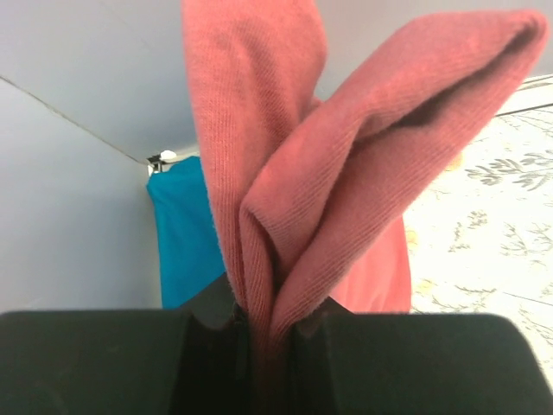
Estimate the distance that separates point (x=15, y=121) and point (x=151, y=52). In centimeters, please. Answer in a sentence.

The 3D distance between point (x=15, y=121) and point (x=151, y=52) comes to 11.0 cm.

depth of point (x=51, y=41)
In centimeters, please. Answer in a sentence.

From the viewpoint of this photo, point (x=51, y=41) is 21.6 cm away.

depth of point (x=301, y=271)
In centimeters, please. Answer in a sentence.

Seen from the camera, point (x=301, y=271) lies at a depth of 7.5 cm.

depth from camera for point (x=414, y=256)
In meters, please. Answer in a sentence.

Point (x=414, y=256) appears at a camera distance of 0.319 m.

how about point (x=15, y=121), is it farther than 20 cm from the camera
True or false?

true

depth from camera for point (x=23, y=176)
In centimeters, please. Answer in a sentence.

The camera sees point (x=23, y=176) at a depth of 23.8 cm.

